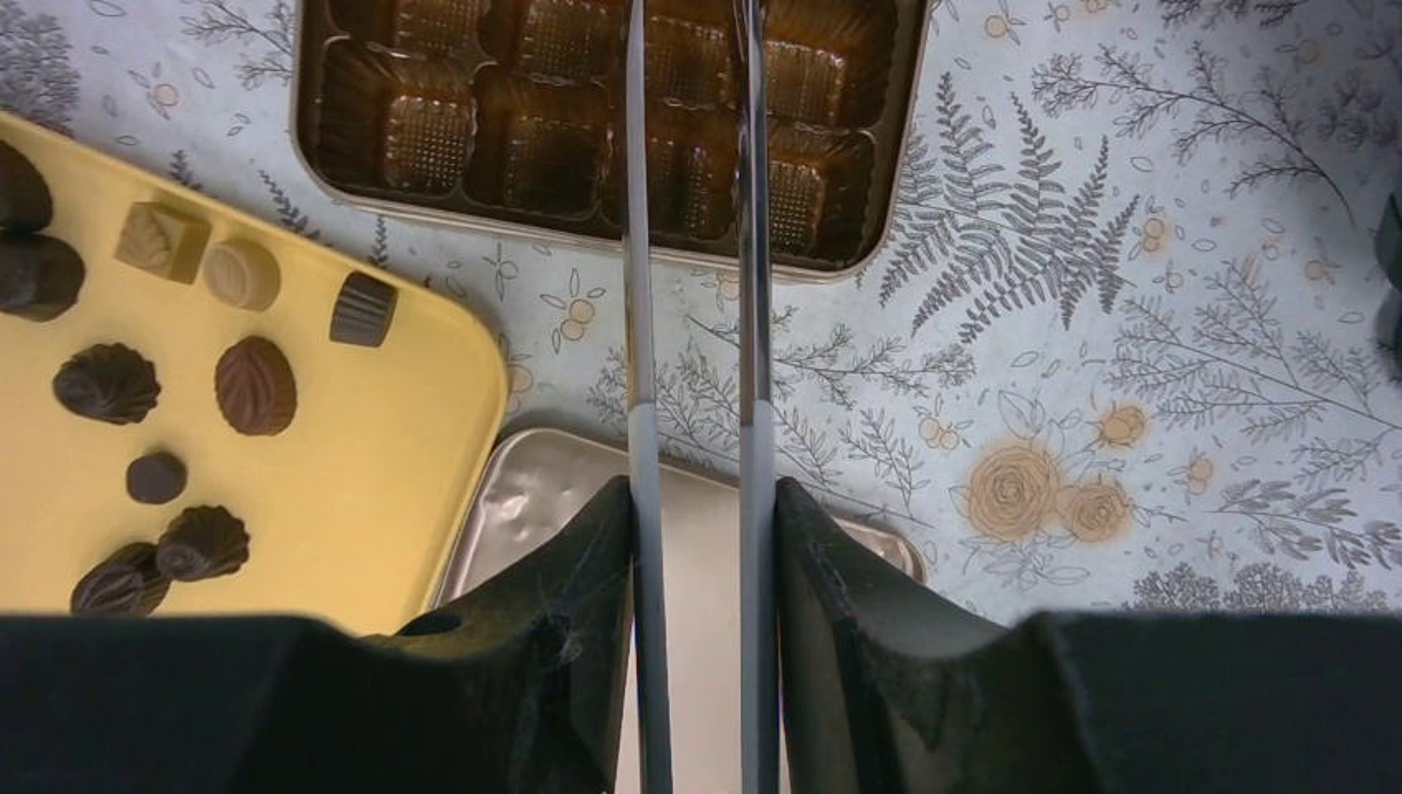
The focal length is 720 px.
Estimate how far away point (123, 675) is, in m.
0.032
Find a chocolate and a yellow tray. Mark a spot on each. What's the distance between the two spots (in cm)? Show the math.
Chocolate: at (104, 381), depth ≈ 24.9 cm
Yellow tray: at (348, 492), depth ≈ 27.7 cm
Gap across the image ≈ 8.4 cm
Depth gap = 27.7 - 24.9 = 2.8 cm
Distance = √(gap across the image² + depth gap²) = √(8.4² + 2.8²) = 8.9 cm
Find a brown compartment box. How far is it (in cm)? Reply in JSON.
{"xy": [488, 86], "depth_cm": 22.3}
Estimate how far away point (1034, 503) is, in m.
0.310
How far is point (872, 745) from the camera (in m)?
0.064
